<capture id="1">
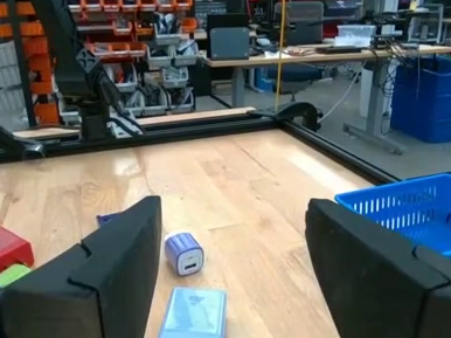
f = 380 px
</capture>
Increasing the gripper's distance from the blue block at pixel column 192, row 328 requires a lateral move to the right.
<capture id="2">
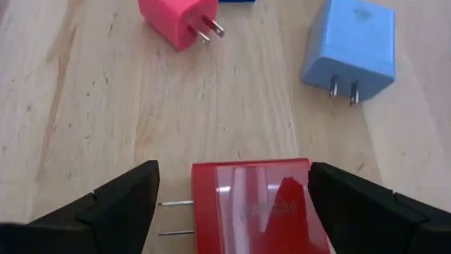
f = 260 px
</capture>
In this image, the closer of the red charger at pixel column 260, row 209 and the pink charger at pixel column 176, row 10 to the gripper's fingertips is the red charger.
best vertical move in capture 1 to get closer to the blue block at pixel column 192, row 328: down
